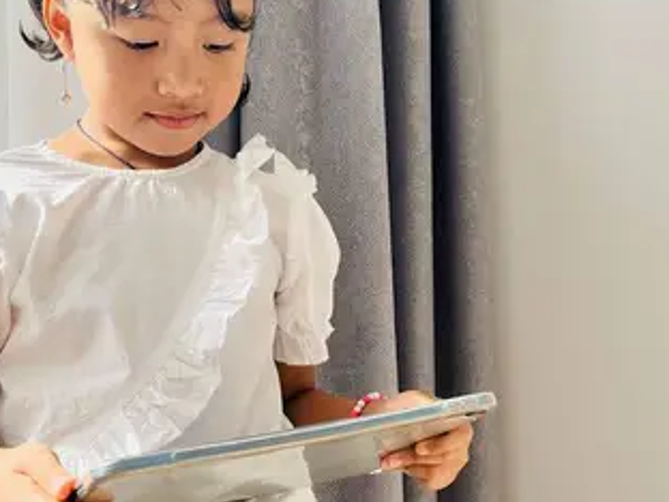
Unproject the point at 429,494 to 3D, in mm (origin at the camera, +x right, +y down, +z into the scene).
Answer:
(104, 266, 1156)

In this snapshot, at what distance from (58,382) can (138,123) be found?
7.2 inches

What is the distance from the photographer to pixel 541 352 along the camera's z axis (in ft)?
3.95

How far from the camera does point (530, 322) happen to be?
1.22 meters

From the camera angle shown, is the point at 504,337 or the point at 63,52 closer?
the point at 63,52

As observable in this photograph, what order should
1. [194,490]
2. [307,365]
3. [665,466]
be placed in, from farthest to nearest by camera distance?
1. [665,466]
2. [307,365]
3. [194,490]

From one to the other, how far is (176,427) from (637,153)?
26.2 inches

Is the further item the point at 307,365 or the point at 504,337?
the point at 504,337

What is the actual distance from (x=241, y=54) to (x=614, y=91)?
0.56 m

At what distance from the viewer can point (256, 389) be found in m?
0.75

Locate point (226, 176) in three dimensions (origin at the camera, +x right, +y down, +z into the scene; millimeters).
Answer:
(-81, -55, 789)

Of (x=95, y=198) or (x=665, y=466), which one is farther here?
(x=665, y=466)

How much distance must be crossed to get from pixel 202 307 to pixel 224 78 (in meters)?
0.16

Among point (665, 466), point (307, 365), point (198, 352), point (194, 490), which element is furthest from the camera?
point (665, 466)

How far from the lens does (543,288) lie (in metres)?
1.21

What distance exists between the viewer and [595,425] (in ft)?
3.82

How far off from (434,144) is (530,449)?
370 millimetres

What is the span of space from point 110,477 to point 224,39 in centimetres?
34

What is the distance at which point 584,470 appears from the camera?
3.85ft

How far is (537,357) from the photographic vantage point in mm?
1208

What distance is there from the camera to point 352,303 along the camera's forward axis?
1.10 metres

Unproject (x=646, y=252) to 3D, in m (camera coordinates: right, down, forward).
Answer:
(0.33, 0.00, 1.13)

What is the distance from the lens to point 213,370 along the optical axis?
705 millimetres
